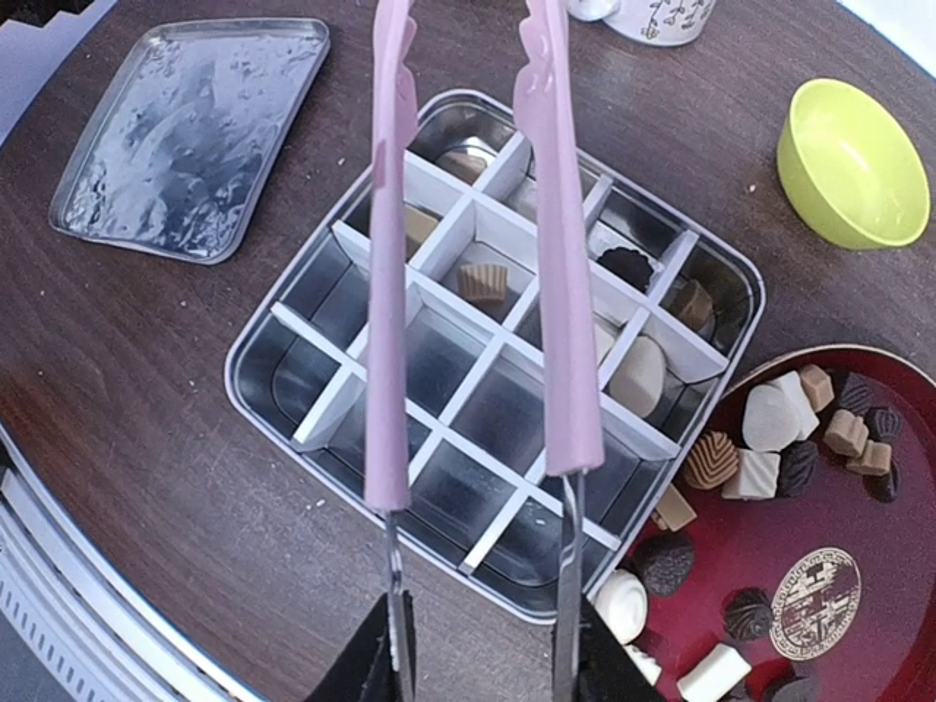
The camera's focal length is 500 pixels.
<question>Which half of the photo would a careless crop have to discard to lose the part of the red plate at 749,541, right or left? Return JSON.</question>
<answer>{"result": "right"}</answer>
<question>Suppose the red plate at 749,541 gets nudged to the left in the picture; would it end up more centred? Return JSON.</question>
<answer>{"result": "yes"}</answer>
